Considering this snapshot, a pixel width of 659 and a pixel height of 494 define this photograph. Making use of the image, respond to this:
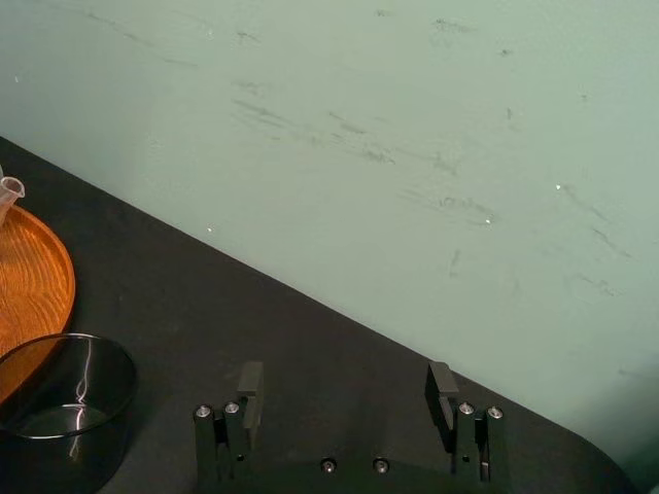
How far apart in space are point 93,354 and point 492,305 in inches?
13.22

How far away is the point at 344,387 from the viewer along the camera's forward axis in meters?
0.346

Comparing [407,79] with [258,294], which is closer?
[407,79]

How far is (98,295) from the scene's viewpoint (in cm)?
33.6

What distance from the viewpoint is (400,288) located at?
419 mm

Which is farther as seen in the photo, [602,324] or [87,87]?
[87,87]

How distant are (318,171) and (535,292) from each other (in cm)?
23.7

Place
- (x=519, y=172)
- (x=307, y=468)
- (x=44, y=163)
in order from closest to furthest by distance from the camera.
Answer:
(x=307, y=468)
(x=519, y=172)
(x=44, y=163)

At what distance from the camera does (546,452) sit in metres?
0.368

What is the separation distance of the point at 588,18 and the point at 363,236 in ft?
0.819

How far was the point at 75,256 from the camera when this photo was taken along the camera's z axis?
1.205 ft

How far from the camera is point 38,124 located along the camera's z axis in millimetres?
492

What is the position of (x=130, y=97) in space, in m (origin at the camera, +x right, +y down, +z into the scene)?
(-0.221, -0.172, 0.441)

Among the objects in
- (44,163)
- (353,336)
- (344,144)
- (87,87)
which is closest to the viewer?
(344,144)

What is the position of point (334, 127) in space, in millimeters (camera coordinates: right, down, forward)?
(2, -120, 384)

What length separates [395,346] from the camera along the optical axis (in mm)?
423

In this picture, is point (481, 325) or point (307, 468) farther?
point (481, 325)

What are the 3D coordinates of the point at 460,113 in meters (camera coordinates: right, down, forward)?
(0.110, -0.119, 0.345)

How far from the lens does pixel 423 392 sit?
373 mm

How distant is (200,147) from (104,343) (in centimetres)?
26.4

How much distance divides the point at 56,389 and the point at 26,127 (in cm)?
41.8

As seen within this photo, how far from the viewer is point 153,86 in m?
0.429

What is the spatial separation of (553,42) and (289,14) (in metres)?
0.221
